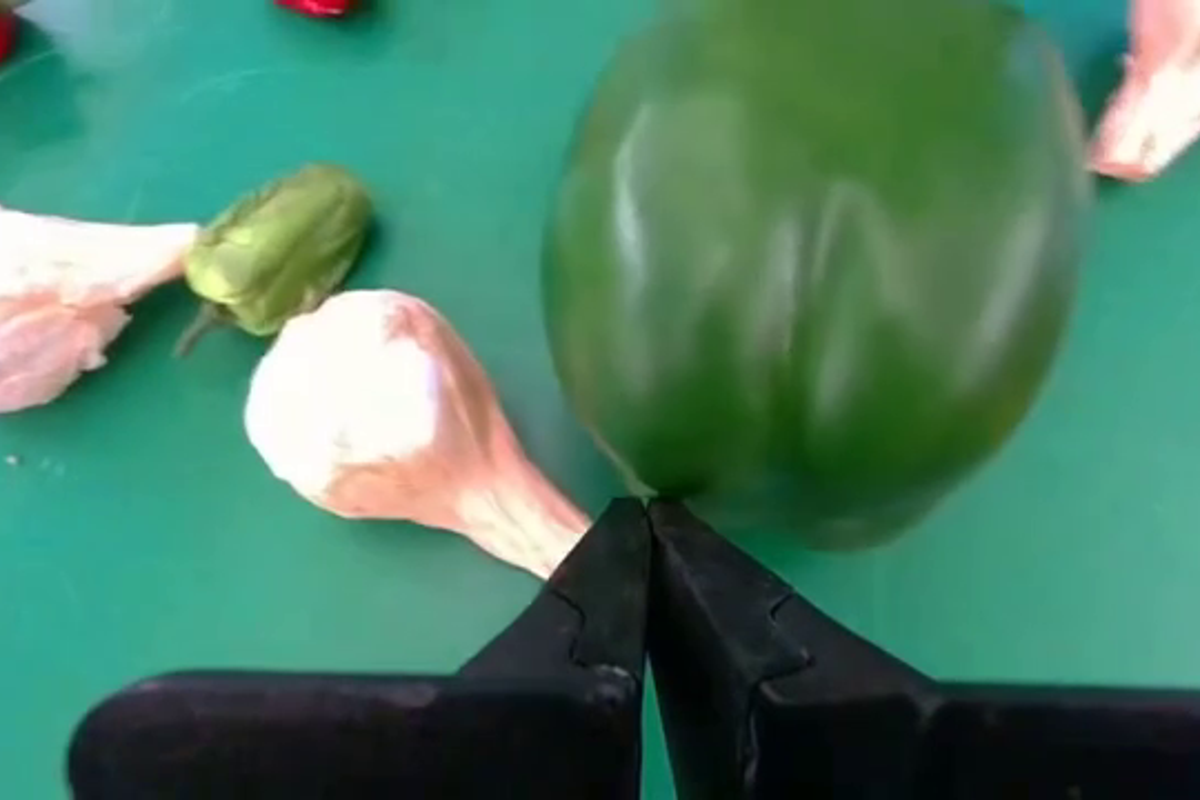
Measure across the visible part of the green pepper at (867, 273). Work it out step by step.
Actual size ≈ 7.4 cm
Edge pixels: (543, 273), (1076, 273)
Size in pixels = 1076 − 543 = 533 px
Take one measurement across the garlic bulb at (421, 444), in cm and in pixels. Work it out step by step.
Actual size ≈ 3.4 cm
Edge pixels: (350, 516), (488, 378)
Size in pixels = √((488 − 350)² + (516 − 378)²) = 195 px
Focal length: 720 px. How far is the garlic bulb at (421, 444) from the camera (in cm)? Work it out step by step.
Depth = focal length × actual size / size in pixels = 720 × 3.4 / 195 = 12.6 cm
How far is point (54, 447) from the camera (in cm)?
15.1
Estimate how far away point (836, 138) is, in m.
0.089
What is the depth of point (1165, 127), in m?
0.158
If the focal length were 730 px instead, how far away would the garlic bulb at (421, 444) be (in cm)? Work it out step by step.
Depth = focal length × actual size / size in pixels = 730 × 3.4 / 195 = 12.7 cm
